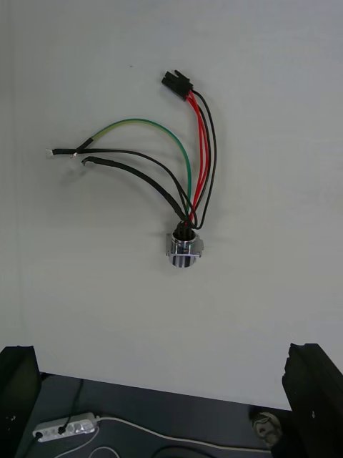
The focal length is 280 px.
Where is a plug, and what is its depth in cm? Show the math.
Location: (175, 82)
Endpoints: (165, 74), (189, 92)
Size in the image = sqrt((189 - 165)**2 + (92 - 74)**2) = 30 px
Real size ~ 2.5 cm
Depth = focal length * real size / size in the image = 280 * 2.5 / 30 = 23.3 cm
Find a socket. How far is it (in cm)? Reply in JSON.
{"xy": [184, 250], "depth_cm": 24.9}
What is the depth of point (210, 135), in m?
0.249
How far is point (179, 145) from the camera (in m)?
0.252
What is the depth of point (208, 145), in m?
0.246
